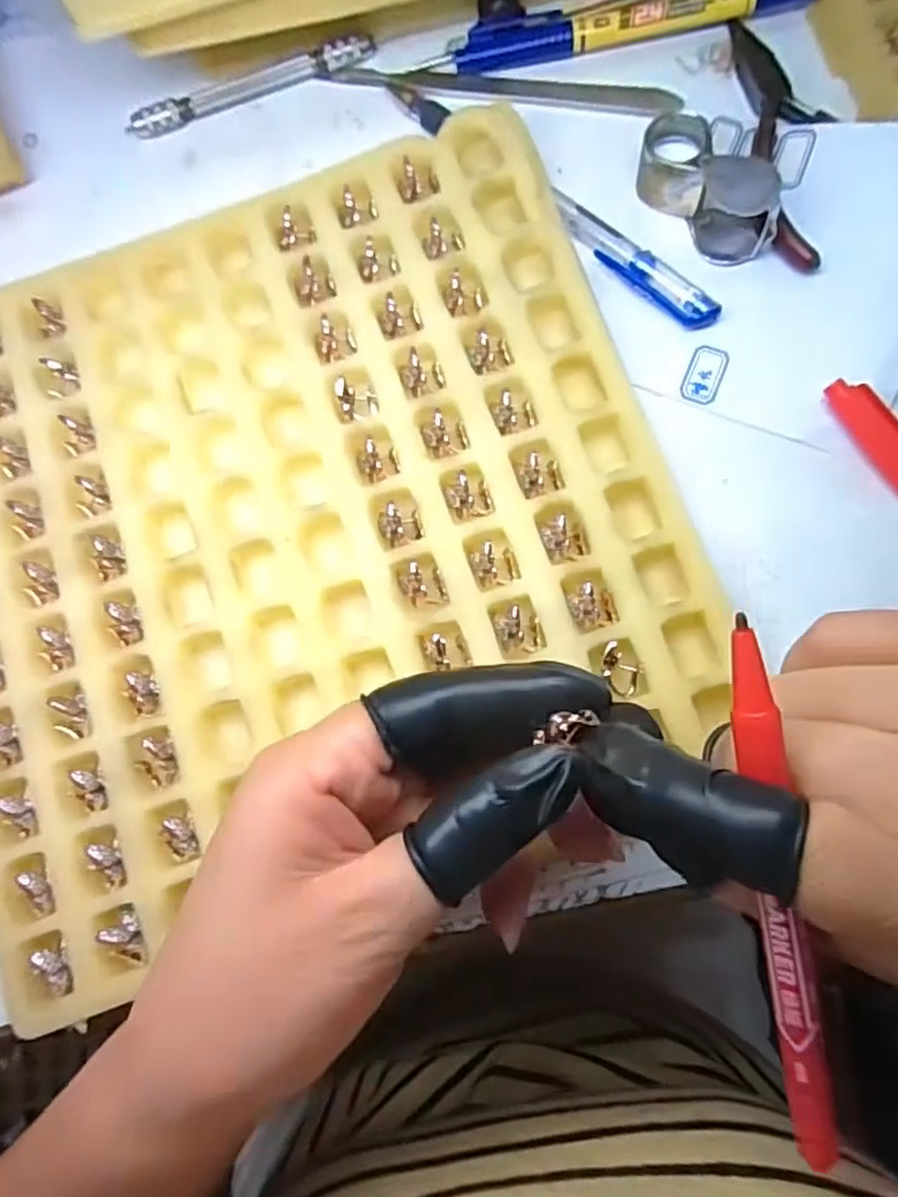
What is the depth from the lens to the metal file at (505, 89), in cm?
27.7
